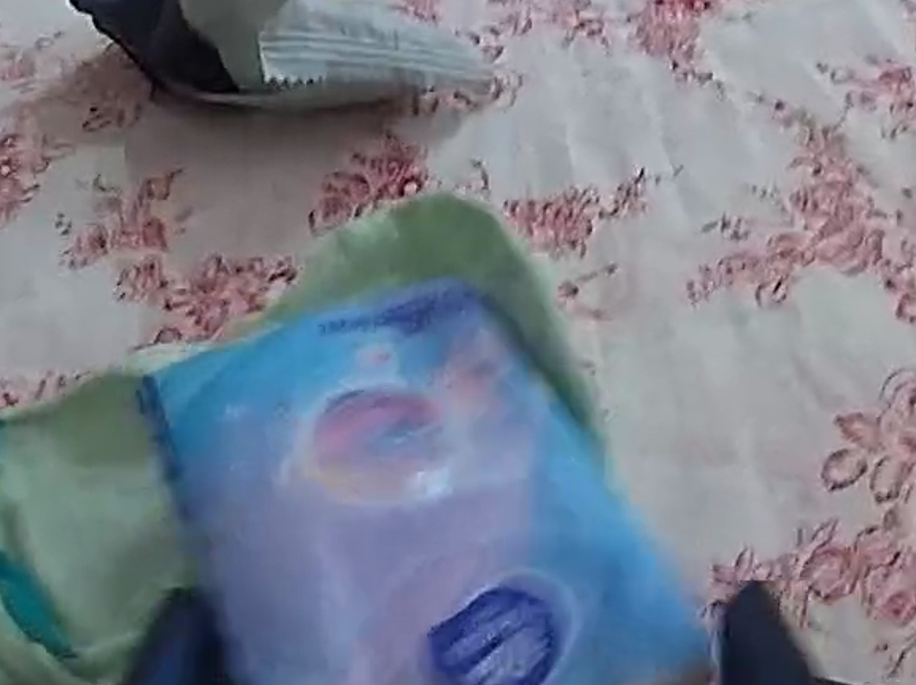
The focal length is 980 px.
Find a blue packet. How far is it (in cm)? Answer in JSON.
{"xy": [446, 614], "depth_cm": 10.7}
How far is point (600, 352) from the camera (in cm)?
16.7
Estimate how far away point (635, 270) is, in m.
0.179
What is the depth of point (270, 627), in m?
0.106
